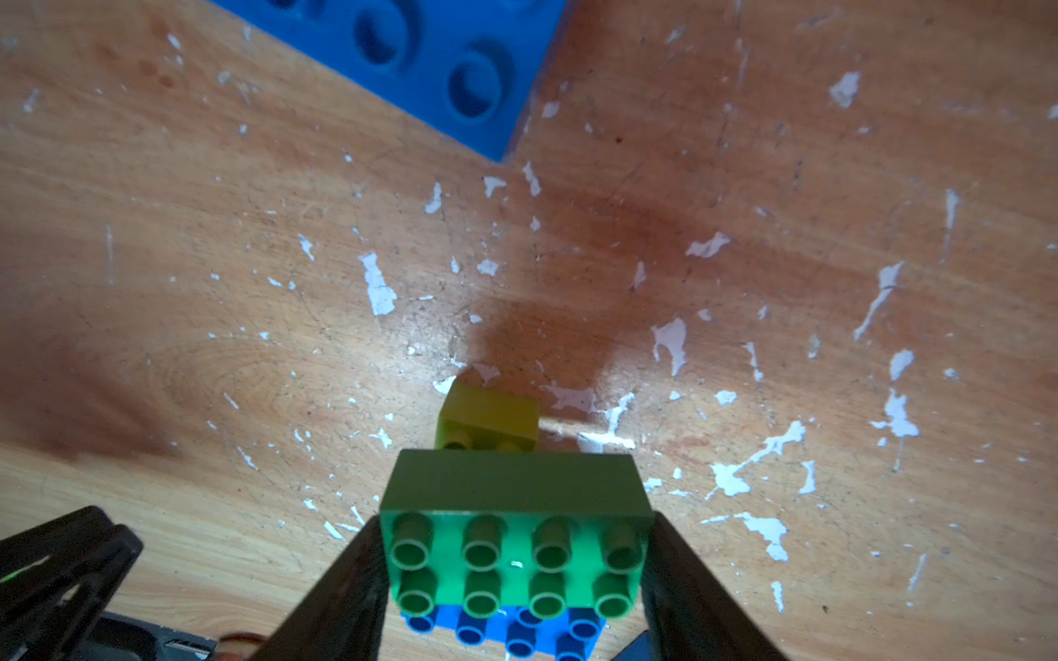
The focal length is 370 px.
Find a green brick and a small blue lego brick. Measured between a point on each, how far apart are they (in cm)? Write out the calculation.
Green brick: at (549, 508), depth ≈ 8.0 cm
Small blue lego brick: at (449, 58), depth ≈ 6.1 cm
Difference in the image plane ≈ 8.0 cm
Depth difference = 8.0 - 6.1 = 1.9 cm
Distance = √(difference in the image plane² + depth difference²) = √(8.0² + 1.9²) = 8.2 cm
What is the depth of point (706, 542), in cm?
15.1
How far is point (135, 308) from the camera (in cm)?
13.4
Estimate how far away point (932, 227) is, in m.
0.101
